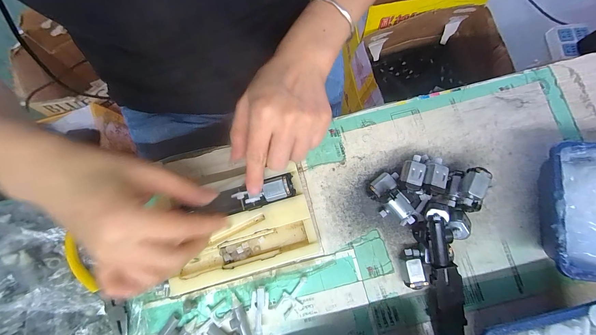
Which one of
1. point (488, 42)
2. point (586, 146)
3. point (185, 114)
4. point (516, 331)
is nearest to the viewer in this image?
point (516, 331)

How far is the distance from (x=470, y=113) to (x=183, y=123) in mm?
352

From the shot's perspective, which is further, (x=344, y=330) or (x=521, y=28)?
(x=521, y=28)

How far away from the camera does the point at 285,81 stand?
208 mm

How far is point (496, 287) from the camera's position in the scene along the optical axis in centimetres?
23.6

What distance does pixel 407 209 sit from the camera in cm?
21.7

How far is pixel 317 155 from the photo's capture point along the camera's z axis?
0.858 ft

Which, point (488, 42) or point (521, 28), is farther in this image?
point (521, 28)

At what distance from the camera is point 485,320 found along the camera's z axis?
22.9 cm

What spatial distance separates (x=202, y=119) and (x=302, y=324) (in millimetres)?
285

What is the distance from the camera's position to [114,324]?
0.231 metres

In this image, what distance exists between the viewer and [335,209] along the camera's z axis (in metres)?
0.253

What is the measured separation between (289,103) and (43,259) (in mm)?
270

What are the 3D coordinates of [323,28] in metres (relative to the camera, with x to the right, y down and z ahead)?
(0.022, -0.123, 0.225)

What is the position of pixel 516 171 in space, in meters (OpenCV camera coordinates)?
(0.217, 0.004, 0.252)

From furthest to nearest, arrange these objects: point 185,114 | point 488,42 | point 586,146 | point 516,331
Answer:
point 488,42
point 185,114
point 586,146
point 516,331

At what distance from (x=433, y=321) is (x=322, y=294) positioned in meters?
0.103

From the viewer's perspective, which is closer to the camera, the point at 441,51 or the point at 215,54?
the point at 215,54

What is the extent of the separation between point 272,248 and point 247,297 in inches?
2.11

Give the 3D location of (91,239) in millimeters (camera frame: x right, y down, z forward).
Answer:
(-123, 43, 152)

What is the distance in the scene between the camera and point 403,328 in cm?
23.4

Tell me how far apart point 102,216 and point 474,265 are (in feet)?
0.993

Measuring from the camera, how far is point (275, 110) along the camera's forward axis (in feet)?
0.640
